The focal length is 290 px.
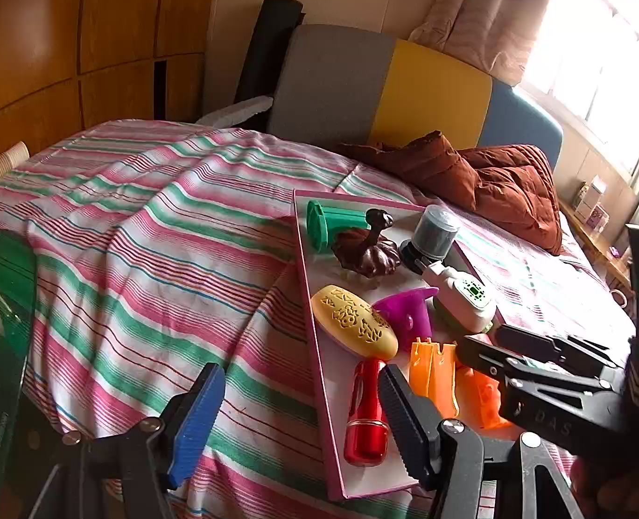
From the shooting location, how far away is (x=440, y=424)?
0.239 feet

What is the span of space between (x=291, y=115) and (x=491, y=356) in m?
1.037

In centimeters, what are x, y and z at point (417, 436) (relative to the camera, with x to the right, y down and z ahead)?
(3.1, 5.3, 7.2)

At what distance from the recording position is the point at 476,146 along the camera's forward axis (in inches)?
34.15

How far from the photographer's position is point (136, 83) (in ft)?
2.482

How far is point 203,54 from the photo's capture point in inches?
41.35

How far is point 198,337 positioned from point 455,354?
18.2 cm

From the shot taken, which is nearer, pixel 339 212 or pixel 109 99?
pixel 339 212

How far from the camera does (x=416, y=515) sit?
0.407 ft

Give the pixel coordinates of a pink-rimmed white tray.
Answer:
[319,348]

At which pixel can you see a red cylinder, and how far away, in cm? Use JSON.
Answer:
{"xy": [366, 425], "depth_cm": 14.3}

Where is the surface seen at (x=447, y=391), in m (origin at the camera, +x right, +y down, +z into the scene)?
(0.087, 0.085, 0.162)

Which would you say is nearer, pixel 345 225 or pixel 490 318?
pixel 490 318

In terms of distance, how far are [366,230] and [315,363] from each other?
146 millimetres

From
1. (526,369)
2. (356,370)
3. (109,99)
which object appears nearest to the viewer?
(526,369)

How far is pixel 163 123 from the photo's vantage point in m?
0.552

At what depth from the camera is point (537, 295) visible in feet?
1.145

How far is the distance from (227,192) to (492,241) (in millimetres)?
424

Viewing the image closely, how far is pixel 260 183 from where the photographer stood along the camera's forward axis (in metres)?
0.379
